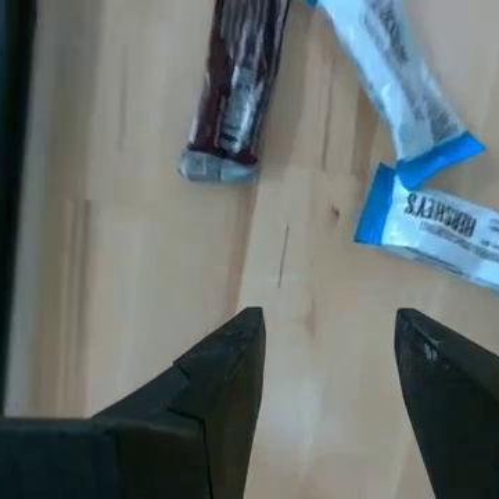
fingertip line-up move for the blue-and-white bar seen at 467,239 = 6cm to the right and 0cm up.
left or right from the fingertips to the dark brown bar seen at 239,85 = Left.
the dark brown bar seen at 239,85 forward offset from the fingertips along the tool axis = 8cm.
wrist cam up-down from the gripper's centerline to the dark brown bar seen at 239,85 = 6cm up.
